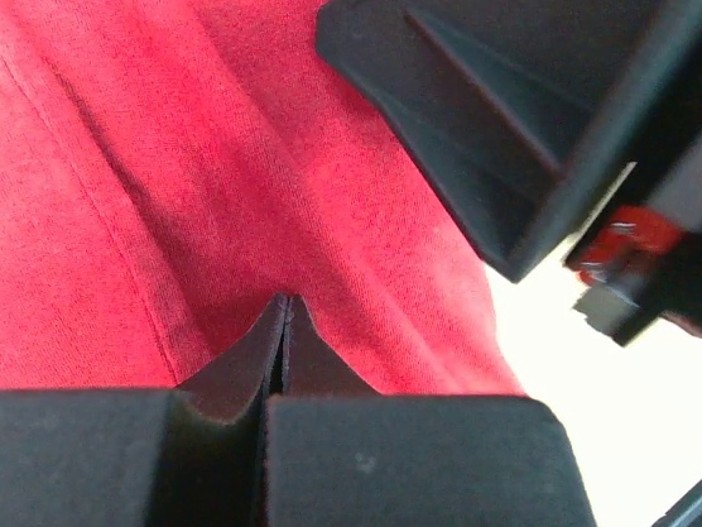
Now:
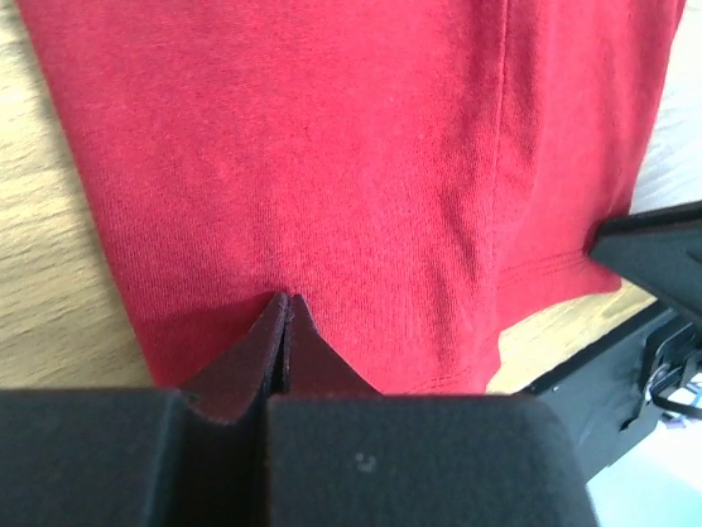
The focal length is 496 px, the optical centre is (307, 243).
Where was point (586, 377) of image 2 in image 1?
out of view
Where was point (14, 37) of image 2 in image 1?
out of view
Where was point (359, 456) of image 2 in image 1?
on the gripper
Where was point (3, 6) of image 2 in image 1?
out of view
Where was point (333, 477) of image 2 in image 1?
on the gripper
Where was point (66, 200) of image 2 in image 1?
out of view
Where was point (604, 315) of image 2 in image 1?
out of view
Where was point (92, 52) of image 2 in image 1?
out of view
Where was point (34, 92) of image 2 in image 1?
out of view
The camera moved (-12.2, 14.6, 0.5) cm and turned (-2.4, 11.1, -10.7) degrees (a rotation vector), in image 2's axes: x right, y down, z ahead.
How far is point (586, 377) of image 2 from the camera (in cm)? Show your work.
In image 1: out of view, so can't triangulate
Depth: about 29.5 cm
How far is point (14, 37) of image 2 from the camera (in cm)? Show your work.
In image 1: out of view, so can't triangulate
Depth: about 9.6 cm
